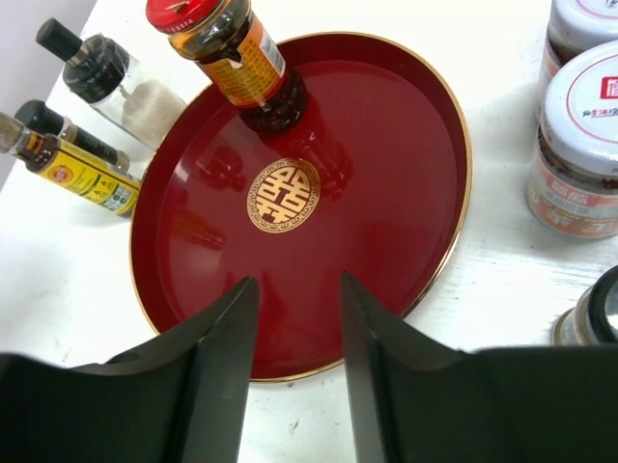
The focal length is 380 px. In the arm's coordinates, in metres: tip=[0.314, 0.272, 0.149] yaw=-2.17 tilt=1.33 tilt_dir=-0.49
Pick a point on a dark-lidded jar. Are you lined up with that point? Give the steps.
Dark-lidded jar: pixel (595, 314)
Spot straight below the gripper: (382, 334)
Gap right in the image ≈ 0.099 m
Gap up in the image ≈ -0.017 m (measured parallel to the ground, though from here the point appears above the landing spot)
Image right, in the arm's axes = (cos(yaw), sin(yaw)) = (cos(-2.17), sin(-2.17)) = (-0.564, -0.826)
Image up, in the arm's axes = (-sin(yaw), cos(yaw)) = (0.826, -0.564)
Move = gap right × image right + gap up × image up = 0.099 × (-0.564, -0.826) + (-0.017) × (0.826, -0.564) = (-0.070, -0.072) m
Goal = tip + move = (0.314, 0.272) + (-0.070, -0.072) = (0.244, 0.200) m
Distance to move = √((-0.070)² + (-0.072)²) = 0.100 m
Lined up (within 0.02 m)? 0.100 ≥ 0.02, so no
